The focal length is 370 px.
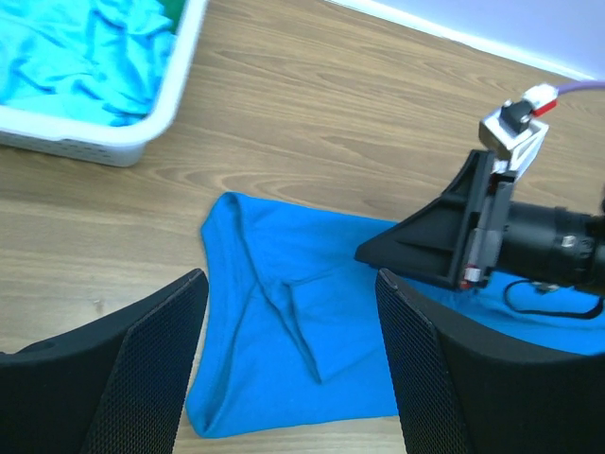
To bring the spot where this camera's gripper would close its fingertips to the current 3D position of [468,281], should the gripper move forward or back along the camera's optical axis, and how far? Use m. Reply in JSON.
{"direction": "forward", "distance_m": 0.109}

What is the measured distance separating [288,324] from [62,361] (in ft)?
0.899

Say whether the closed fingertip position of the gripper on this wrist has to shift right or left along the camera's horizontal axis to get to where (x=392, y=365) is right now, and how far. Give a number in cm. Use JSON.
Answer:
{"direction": "right", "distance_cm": 3.6}

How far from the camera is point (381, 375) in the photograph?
0.339 metres

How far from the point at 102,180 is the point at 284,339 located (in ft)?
0.712

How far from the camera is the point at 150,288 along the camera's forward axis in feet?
1.023

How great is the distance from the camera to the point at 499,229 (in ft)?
0.828

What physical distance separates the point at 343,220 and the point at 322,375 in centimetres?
15.0

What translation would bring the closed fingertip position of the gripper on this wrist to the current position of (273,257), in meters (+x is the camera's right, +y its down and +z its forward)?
(-0.023, 0.006, 0.199)

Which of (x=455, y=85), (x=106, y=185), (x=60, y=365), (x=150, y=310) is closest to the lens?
(x=60, y=365)

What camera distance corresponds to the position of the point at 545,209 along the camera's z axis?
0.860ft

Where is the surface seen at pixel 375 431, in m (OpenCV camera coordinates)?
(0.062, 0.176, 0.322)

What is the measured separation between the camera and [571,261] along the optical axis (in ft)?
0.801

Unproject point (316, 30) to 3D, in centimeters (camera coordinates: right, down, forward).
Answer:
(1.5, -26.4, 48.4)

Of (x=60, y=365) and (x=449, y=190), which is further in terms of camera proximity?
(x=449, y=190)

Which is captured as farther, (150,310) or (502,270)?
(502,270)

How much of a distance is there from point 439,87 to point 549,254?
34.3 cm

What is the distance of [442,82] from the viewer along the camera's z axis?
52.1 cm

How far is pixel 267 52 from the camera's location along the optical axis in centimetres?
44.5

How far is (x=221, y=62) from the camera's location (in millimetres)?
420

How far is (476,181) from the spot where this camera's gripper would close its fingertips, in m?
0.175

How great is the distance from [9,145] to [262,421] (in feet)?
1.022

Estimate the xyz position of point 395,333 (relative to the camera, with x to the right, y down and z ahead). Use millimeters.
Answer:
(29, 33, 119)

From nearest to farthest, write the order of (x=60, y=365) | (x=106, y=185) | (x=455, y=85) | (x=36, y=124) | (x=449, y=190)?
1. (x=60, y=365)
2. (x=36, y=124)
3. (x=449, y=190)
4. (x=106, y=185)
5. (x=455, y=85)

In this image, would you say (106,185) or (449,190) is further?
(106,185)

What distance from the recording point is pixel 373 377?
1.101 ft
